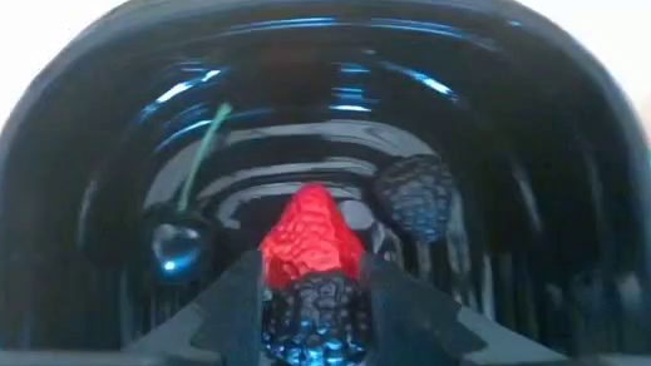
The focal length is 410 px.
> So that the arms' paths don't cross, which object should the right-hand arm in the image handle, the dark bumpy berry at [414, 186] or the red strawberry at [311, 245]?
The dark bumpy berry
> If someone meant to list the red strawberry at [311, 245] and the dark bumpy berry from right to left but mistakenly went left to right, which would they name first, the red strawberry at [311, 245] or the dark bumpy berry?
The red strawberry
